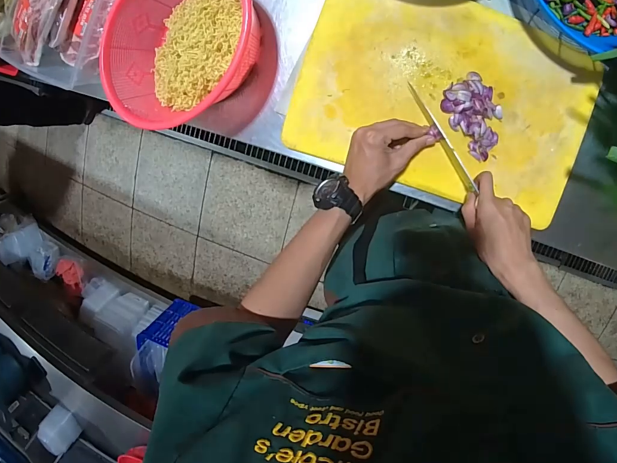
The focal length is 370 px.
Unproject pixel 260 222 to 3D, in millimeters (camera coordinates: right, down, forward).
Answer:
(-197, -34, 1493)

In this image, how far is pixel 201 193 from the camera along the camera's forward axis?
1523mm

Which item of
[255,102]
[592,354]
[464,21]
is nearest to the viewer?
[592,354]

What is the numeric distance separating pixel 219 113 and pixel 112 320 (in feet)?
3.842

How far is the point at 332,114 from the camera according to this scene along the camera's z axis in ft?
1.696

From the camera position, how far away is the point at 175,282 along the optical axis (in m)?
1.678

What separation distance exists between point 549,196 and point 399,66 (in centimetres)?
30.8

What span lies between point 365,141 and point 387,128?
3.3 centimetres

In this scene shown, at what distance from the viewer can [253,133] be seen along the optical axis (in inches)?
22.15

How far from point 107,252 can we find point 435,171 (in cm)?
179.9

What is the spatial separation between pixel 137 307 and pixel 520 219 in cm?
153.2

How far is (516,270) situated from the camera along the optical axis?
15.35 inches

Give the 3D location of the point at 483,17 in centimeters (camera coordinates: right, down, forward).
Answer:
(23.6, -31.4, 42.0)

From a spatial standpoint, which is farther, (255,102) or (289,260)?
(255,102)

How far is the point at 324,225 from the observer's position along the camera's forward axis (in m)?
0.455

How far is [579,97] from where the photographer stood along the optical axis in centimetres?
41.5

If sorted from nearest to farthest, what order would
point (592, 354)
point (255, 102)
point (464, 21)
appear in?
point (592, 354) → point (464, 21) → point (255, 102)

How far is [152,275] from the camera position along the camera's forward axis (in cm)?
172.1

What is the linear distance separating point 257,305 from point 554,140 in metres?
0.477

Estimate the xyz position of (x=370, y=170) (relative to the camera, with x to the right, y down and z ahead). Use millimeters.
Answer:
(79, -80, 470)

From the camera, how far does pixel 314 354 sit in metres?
0.276

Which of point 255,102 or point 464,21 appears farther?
point 255,102
